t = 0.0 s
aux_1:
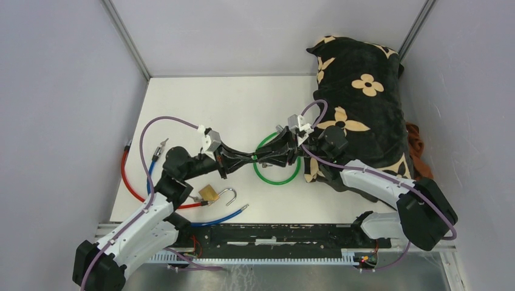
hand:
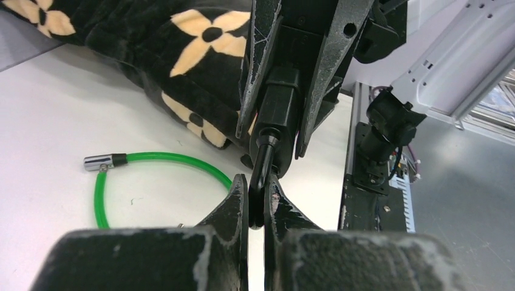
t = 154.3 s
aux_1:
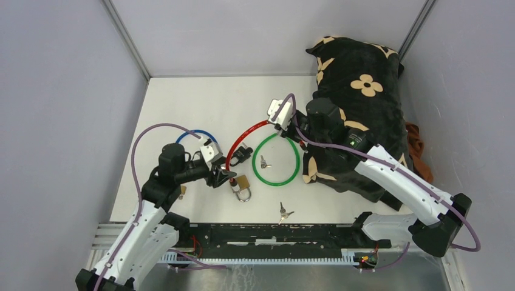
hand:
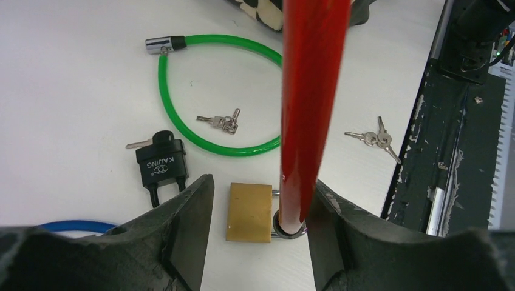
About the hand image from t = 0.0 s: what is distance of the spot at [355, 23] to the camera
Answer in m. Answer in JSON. {"result_m": 0.155}
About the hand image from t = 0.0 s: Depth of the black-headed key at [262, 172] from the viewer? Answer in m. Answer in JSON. {"result_m": 0.126}
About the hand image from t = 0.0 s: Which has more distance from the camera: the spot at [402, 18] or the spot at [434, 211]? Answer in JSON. {"result": "spot at [434, 211]"}
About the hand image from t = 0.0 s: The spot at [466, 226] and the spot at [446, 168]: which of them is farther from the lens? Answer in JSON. {"result": "spot at [446, 168]"}
